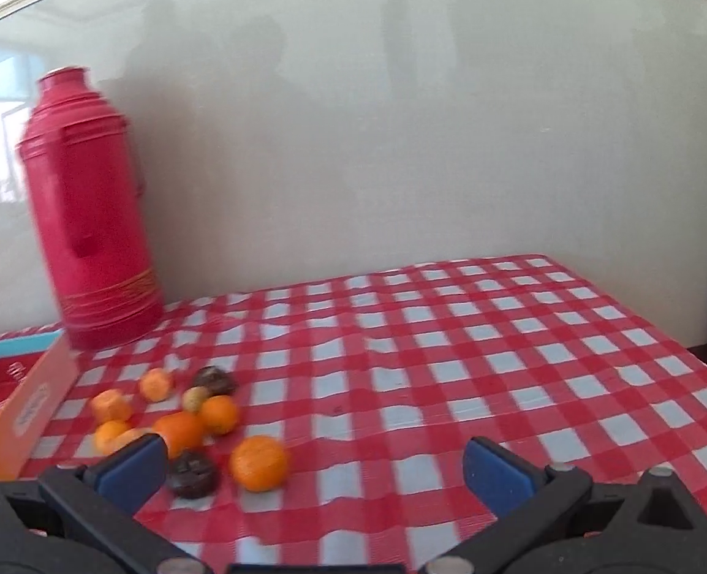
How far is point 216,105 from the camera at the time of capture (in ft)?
1.921

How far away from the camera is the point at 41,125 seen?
1.363 feet

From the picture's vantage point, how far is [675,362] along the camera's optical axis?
1.207 feet

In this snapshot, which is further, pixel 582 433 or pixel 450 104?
pixel 450 104

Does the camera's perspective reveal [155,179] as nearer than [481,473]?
No

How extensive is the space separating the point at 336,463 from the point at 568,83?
670mm

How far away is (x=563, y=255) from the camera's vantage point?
2.376ft

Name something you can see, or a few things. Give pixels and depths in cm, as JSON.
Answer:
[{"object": "tall red thermos", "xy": [92, 210], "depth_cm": 46.2}]

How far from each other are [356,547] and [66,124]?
507mm

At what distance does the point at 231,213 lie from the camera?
637mm

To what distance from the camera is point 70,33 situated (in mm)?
508

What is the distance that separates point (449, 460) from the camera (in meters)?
0.298

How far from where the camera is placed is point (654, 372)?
359 millimetres

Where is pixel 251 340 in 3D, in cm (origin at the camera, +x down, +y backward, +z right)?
(5.9, -50.1, -11.4)

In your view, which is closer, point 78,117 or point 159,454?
point 159,454

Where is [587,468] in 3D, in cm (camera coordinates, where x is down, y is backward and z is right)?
(12.1, -26.9, 16.6)

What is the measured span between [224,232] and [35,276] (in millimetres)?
338

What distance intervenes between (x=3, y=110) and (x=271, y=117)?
44.0 cm
